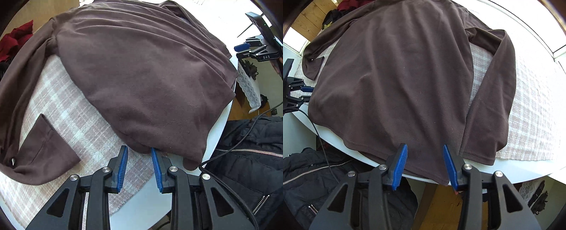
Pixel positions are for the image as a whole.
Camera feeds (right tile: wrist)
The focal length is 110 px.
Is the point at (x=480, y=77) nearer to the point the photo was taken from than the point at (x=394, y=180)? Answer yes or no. No
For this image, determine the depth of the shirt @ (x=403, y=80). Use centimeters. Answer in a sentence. The shirt @ (x=403, y=80) sits 17.3 cm from the camera.
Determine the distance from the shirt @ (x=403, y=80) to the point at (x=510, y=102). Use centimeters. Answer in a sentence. As the crow flies, the shirt @ (x=403, y=80) to the point at (x=510, y=102) is 22.0 cm.
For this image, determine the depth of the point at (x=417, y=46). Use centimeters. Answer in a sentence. The depth of the point at (x=417, y=46) is 17.4 cm.
